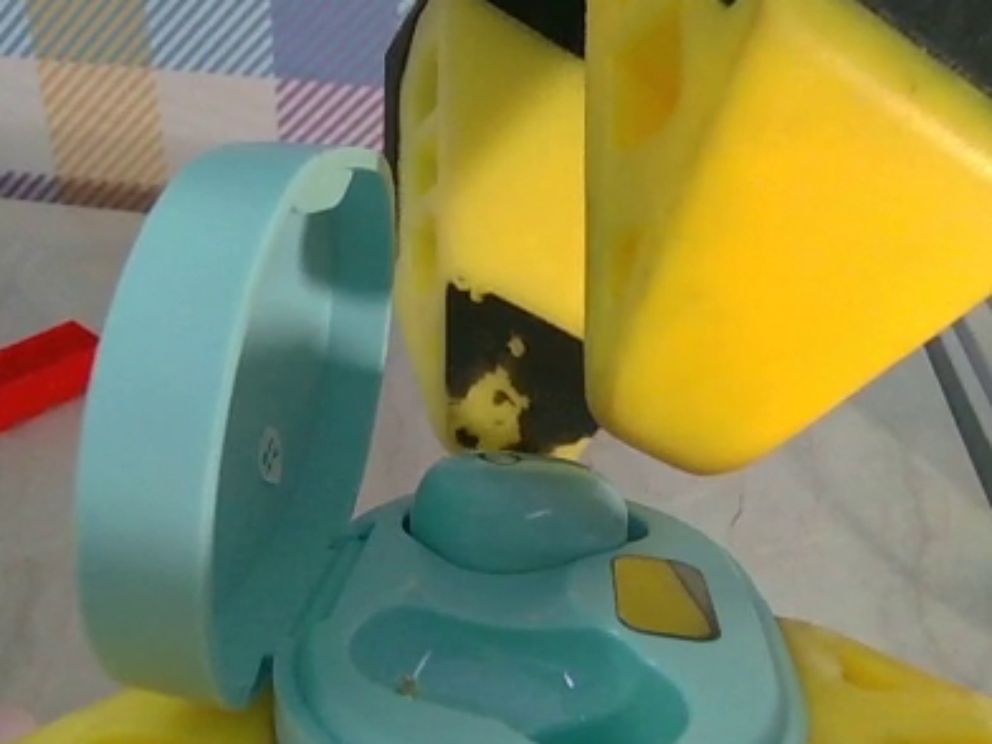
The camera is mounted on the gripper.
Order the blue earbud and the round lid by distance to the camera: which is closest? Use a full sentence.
For the blue earbud versus the round lid, closer to the camera is the round lid.
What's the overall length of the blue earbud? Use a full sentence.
The maximum extent of the blue earbud is roughly 0.020 m.
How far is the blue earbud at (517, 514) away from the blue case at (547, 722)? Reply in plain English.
Straight-line distance, the blue earbud to the blue case: 0.020 m.
